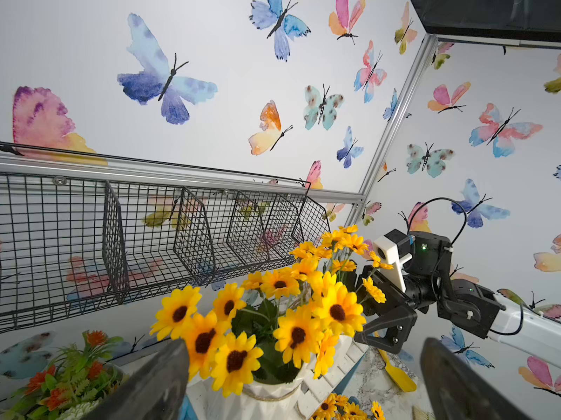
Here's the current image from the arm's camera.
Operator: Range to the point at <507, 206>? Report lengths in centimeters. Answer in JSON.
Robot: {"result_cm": 60.9}
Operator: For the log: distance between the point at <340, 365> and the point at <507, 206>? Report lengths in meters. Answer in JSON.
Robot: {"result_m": 0.653}
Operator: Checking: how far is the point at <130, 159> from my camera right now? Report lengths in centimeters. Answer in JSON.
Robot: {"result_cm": 39.6}
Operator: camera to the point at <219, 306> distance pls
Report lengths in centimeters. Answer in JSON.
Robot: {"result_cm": 20.0}
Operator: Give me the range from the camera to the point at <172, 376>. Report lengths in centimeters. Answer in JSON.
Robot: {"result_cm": 9.0}
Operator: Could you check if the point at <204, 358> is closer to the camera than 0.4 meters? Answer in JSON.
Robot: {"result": true}
